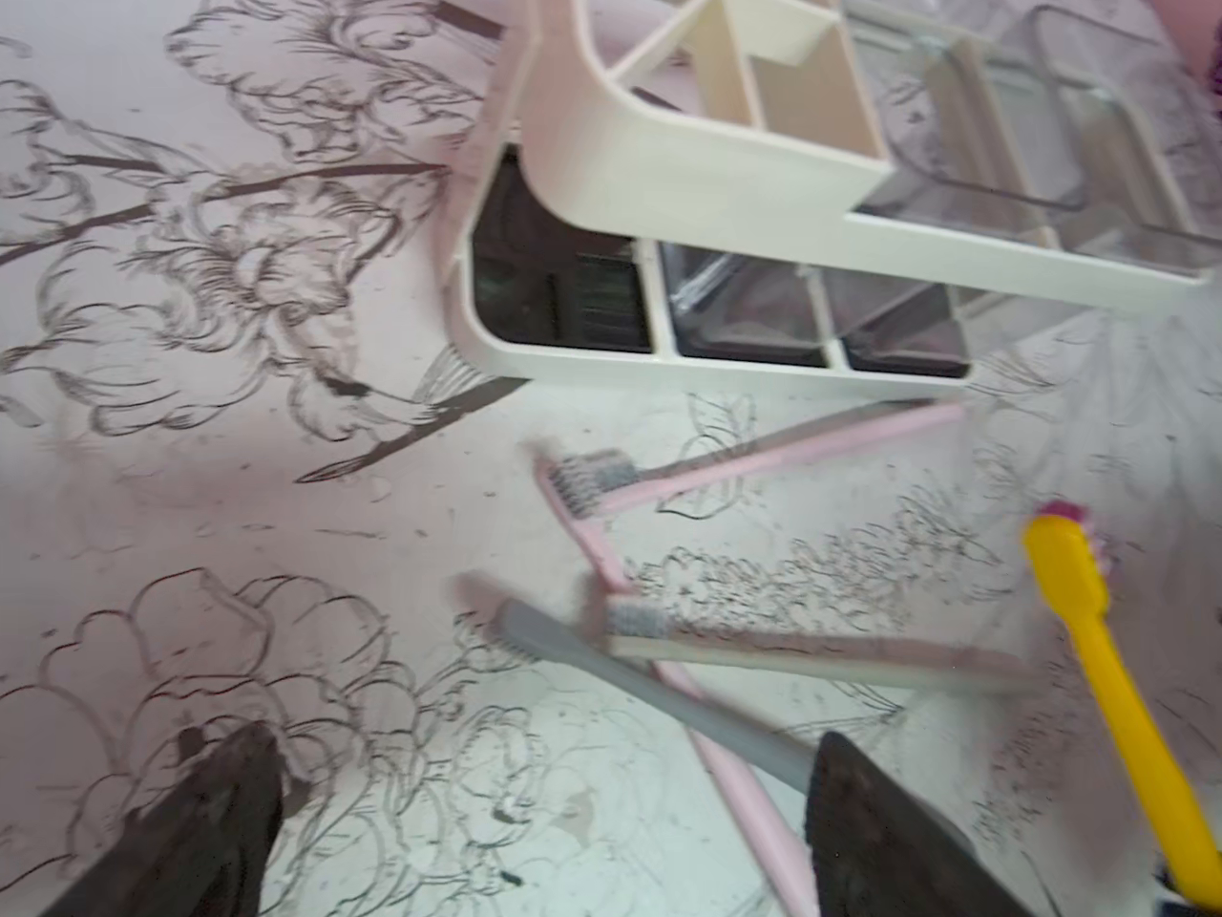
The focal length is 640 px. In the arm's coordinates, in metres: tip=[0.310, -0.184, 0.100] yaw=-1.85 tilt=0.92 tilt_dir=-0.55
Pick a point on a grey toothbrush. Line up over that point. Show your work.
Grey toothbrush: at (533, 631)
Where the gripper would land: (439, 737)
Offset right in the image ≈ 0.025 m
Offset up in the image ≈ 0.025 m
Image right, in the arm's axes = (cos(yaw), sin(yaw)) = (cos(-1.85), sin(-1.85)) = (-0.276, -0.961)
Image up, in the arm's axes = (-sin(yaw), cos(yaw)) = (0.961, -0.276)
Move = offset right * image right + offset up * image up = 0.025 * (-0.276, -0.961) + 0.025 * (0.961, -0.276) = (0.017, -0.031) m
Goal = tip + move = (0.310, -0.184) + (0.017, -0.031) = (0.327, -0.215) m
Distance to move = sqrt(0.017^2 + (-0.031)^2) = 0.035 m
Lined up before the move (within 0.02 m)? 0.035 >= 0.02, so no
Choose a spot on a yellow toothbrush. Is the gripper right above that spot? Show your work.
Yellow toothbrush: at (1055, 540)
Where the gripper would land: (439, 737)
Offset right in the image ≈ 0.139 m
Offset up in the image ≈ 0.041 m
Image right, in the arm's axes = (cos(yaw), sin(yaw)) = (cos(-1.85), sin(-1.85)) = (-0.276, -0.961)
Image up, in the arm's axes = (-sin(yaw), cos(yaw)) = (0.961, -0.276)
Move = offset right * image right + offset up * image up = 0.139 * (-0.276, -0.961) + 0.041 * (0.961, -0.276) = (0.001, -0.145) m
Goal = tip + move = (0.310, -0.184) + (0.001, -0.145) = (0.311, -0.329) m
Distance to move = sqrt(0.001^2 + (-0.145)^2) = 0.145 m
Lined up (within 0.02 m)? 0.145 >= 0.02, so no
